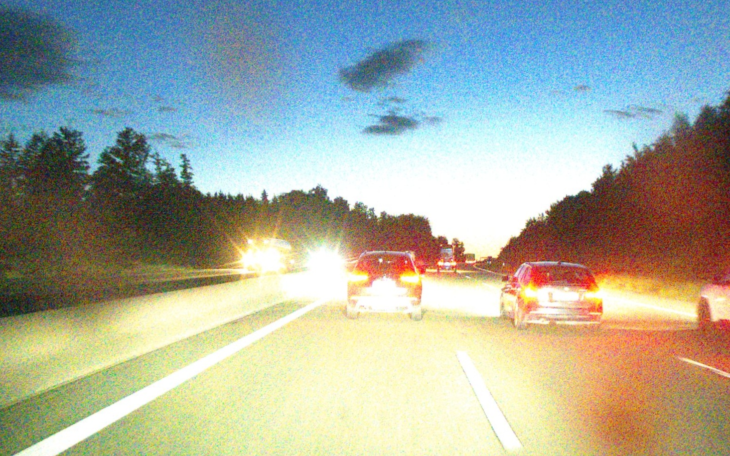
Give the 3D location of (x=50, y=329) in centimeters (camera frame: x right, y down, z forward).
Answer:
(-362, 112, 955)

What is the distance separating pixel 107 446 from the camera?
6489mm

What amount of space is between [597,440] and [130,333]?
304 inches

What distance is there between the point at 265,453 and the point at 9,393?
3312mm

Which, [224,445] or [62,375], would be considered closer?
[224,445]

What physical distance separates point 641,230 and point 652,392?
60.2m

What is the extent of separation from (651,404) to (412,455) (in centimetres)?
342

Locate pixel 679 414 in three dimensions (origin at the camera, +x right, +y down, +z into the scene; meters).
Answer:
(3.09, 1.75, 7.79)

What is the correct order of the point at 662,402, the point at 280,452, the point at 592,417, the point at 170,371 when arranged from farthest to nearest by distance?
the point at 170,371 > the point at 662,402 > the point at 592,417 > the point at 280,452

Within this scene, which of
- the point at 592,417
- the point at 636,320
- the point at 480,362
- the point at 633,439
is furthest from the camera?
the point at 636,320

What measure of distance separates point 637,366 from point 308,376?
4751 mm

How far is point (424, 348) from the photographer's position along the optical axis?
13316mm

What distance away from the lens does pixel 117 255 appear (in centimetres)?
7744

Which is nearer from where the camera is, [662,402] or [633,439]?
[633,439]

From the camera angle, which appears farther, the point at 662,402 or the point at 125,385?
the point at 125,385

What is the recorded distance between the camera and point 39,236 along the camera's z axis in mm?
69143

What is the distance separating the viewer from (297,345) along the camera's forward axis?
1376 centimetres

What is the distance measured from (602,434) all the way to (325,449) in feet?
8.12

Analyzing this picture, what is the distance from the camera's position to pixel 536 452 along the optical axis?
6.33 meters

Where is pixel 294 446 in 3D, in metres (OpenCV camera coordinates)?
(-0.57, 1.69, 6.55)

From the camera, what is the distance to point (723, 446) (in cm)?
648

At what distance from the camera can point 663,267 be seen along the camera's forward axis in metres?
45.3

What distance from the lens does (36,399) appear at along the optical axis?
856cm
